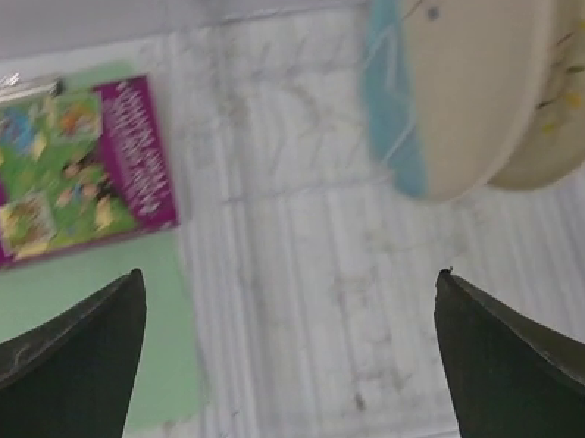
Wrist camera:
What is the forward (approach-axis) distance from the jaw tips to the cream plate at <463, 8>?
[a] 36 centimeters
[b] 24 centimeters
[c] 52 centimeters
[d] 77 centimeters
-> [b]
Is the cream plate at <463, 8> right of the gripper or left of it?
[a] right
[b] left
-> [a]
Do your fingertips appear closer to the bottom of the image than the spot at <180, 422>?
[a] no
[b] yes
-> [a]
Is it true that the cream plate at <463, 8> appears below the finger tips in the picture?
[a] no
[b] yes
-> [a]
